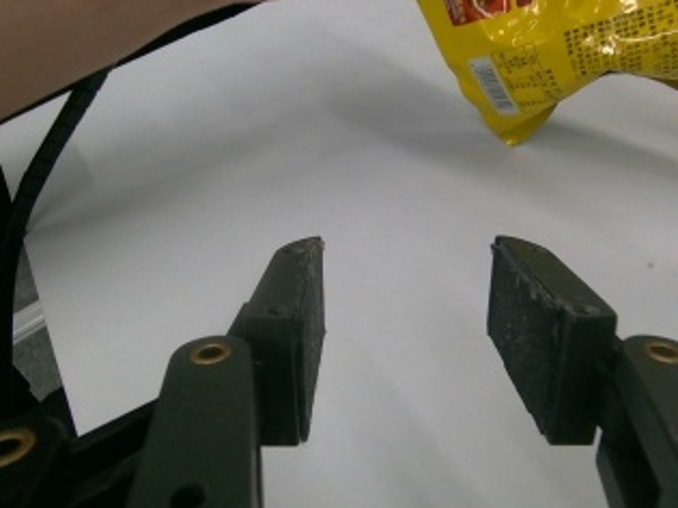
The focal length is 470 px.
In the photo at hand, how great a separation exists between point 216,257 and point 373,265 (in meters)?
0.083

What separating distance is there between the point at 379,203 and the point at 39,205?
0.221m

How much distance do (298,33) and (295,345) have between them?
0.363m

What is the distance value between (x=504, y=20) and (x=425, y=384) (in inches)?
6.21

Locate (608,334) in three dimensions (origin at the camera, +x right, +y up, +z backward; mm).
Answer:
(41, -12, -69)

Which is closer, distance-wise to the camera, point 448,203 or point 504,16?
point 504,16

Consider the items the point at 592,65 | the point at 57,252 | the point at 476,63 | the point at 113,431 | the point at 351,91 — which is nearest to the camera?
the point at 113,431

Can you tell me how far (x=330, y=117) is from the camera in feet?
0.981

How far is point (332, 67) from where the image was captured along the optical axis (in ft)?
1.106

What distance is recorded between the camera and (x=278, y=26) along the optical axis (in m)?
0.395

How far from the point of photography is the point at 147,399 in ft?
0.659

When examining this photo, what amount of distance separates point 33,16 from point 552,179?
9.68 inches

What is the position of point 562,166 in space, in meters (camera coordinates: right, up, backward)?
(0.112, 0.043, -0.225)

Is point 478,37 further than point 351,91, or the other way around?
point 351,91

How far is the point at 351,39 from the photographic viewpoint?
0.357 meters

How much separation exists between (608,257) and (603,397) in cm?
14.0

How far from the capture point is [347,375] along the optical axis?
0.606 feet

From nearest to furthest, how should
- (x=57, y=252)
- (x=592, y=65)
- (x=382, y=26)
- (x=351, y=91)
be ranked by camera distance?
1. (x=592, y=65)
2. (x=57, y=252)
3. (x=351, y=91)
4. (x=382, y=26)

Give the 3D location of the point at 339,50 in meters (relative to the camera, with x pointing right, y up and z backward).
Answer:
(0.001, 0.152, -0.350)

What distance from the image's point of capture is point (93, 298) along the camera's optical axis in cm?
24.6

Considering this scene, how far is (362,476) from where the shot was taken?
0.159 metres

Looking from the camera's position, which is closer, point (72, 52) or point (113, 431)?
point (113, 431)

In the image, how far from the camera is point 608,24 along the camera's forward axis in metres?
0.179
